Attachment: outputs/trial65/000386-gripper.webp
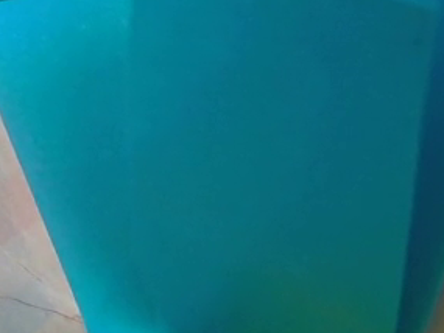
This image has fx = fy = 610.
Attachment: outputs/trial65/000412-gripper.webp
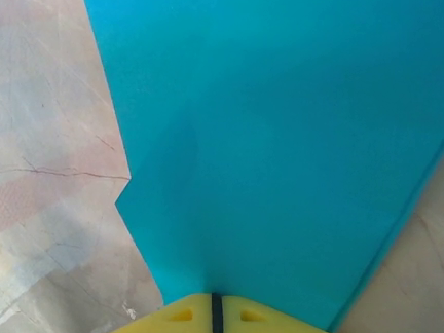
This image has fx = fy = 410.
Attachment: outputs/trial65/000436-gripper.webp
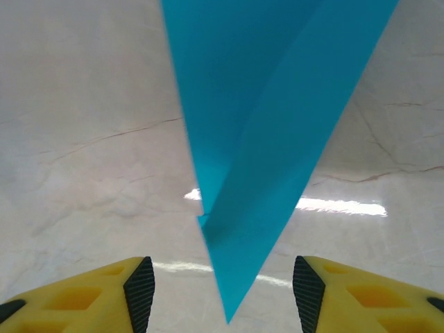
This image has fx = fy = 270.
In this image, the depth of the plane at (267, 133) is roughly 0.121 m.
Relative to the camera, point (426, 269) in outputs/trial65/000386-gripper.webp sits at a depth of 0.062 m.
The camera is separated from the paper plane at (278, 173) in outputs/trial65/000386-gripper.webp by 0.067 m.
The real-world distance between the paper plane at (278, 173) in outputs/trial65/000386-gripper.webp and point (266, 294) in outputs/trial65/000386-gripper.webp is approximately 0.019 m.
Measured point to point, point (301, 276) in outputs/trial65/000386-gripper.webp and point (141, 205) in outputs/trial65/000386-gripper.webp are 0.025 m apart.
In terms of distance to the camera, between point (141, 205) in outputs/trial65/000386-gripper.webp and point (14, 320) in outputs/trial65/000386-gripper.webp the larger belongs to point (14, 320) in outputs/trial65/000386-gripper.webp.
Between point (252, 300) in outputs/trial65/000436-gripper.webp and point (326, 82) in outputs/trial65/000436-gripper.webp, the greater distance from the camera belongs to point (252, 300) in outputs/trial65/000436-gripper.webp.
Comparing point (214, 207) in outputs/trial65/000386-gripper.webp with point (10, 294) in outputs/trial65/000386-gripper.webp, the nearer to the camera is point (214, 207) in outputs/trial65/000386-gripper.webp.
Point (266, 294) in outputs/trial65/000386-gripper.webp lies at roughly 0.078 m from the camera.
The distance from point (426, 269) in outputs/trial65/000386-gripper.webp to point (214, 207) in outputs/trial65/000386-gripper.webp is 0.026 m.
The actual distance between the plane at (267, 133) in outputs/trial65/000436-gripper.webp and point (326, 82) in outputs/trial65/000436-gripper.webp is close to 0.031 m.
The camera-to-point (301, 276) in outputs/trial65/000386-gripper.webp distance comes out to 0.073 m.
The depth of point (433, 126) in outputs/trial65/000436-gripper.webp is 0.100 m.
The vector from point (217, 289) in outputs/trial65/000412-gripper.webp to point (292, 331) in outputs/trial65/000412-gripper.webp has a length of 0.022 m.
